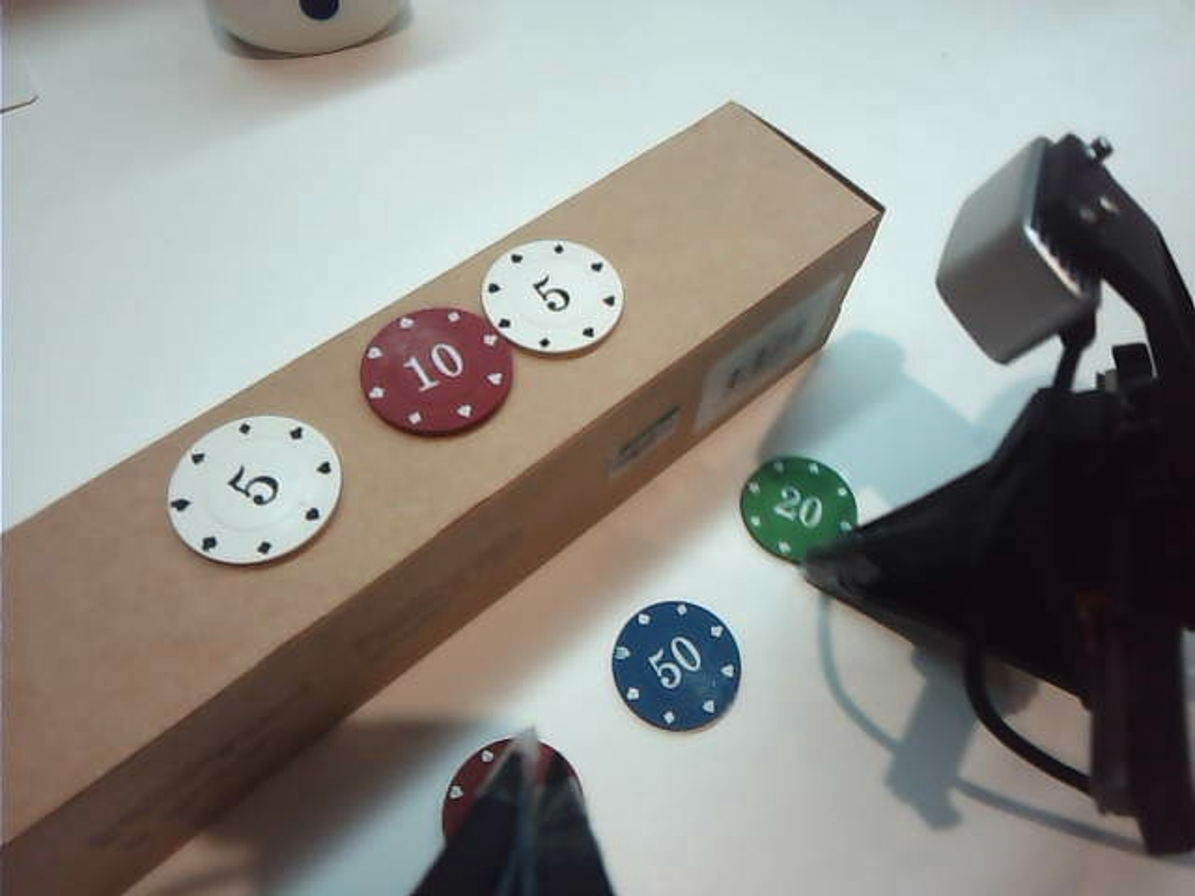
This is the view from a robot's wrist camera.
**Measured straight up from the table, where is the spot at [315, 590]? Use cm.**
About 6.6cm

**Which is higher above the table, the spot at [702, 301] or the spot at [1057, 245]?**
The spot at [1057, 245]

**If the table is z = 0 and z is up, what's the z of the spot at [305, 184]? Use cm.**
About 0.0cm

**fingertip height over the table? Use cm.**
About 15.0cm

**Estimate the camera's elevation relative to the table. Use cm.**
About 25.2cm

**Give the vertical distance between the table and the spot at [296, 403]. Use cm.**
About 6.6cm

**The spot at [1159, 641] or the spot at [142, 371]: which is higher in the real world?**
The spot at [1159, 641]

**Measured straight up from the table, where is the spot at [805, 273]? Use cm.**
About 6.4cm

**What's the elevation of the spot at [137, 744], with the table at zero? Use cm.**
About 6.6cm

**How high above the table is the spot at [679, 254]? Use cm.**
About 6.6cm

